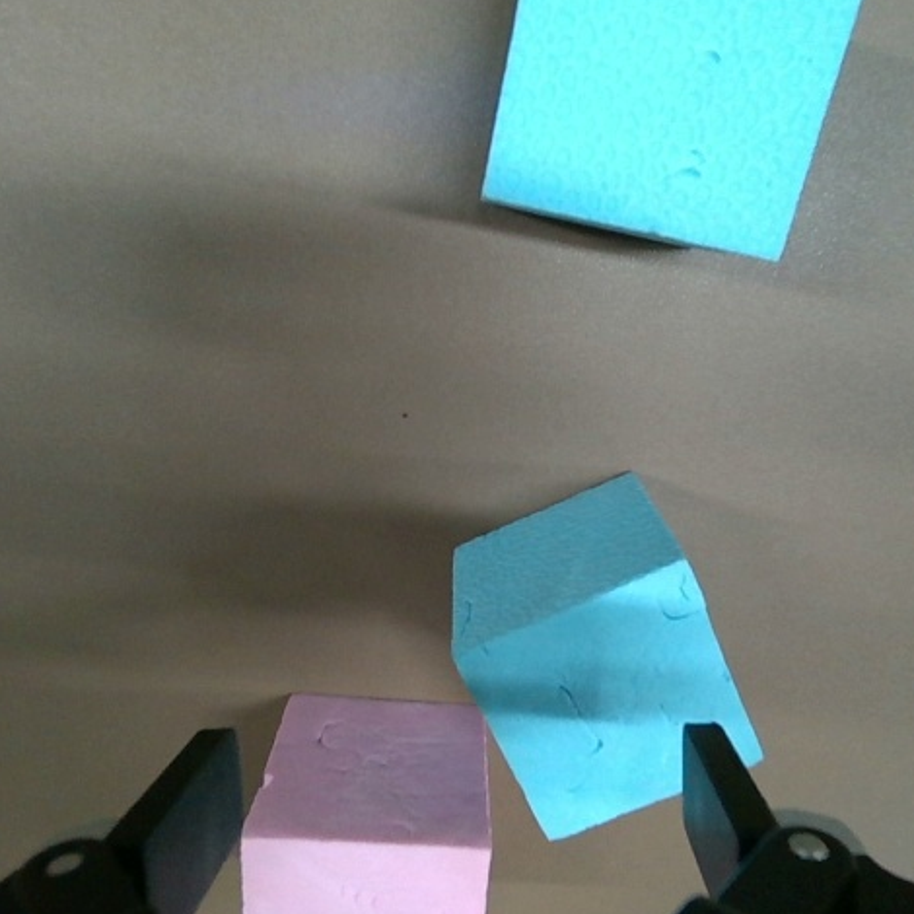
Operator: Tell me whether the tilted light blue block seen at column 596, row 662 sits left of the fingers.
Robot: no
